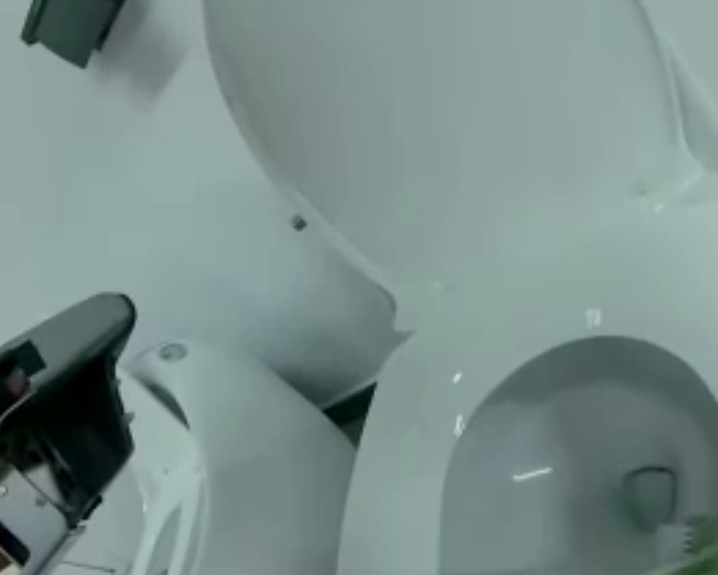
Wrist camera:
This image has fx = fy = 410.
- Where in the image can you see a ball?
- I don't see the ball anywhere in the frame.
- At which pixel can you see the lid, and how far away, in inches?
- [438, 53], 13.0 in
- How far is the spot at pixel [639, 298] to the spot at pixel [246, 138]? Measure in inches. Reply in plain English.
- Close to 15.1 in.
